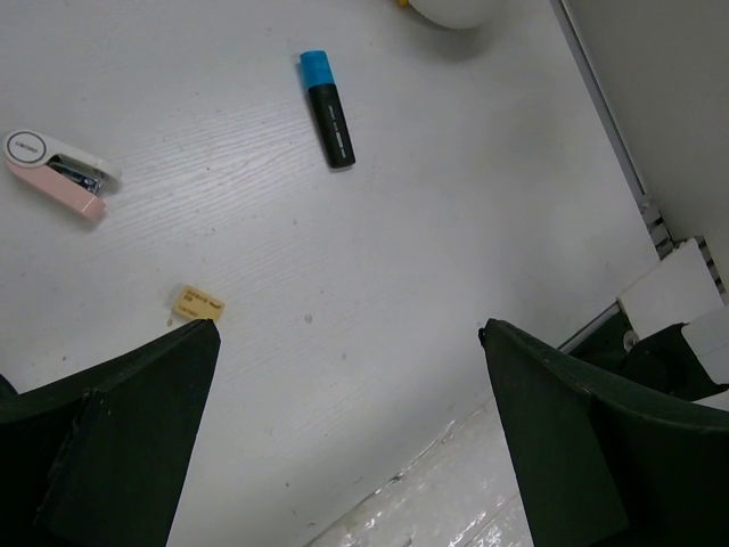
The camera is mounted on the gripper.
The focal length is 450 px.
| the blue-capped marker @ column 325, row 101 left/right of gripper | left |
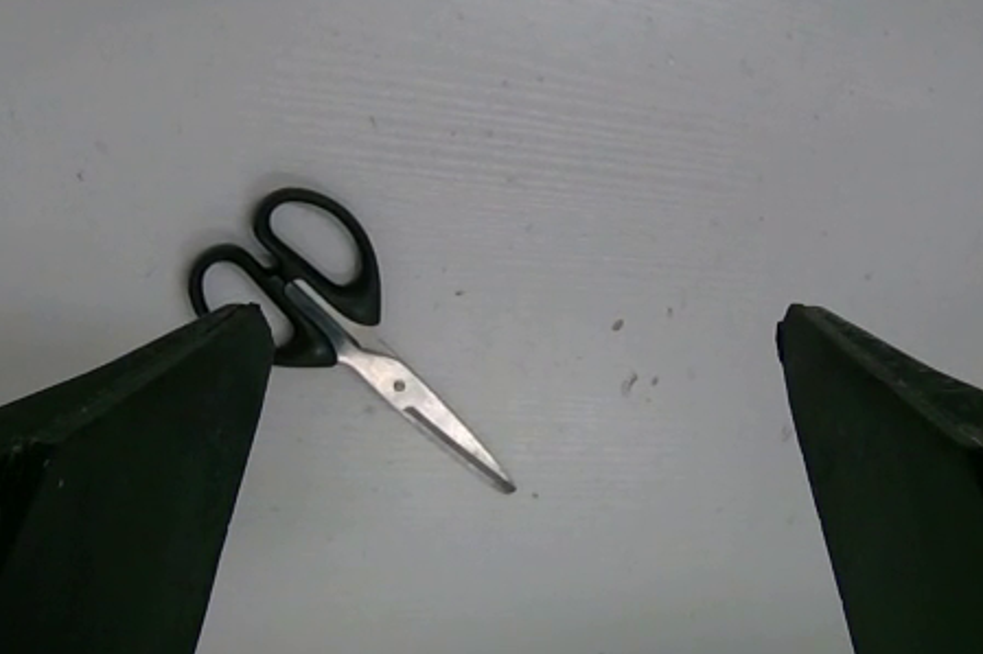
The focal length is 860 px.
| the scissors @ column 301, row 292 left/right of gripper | left |
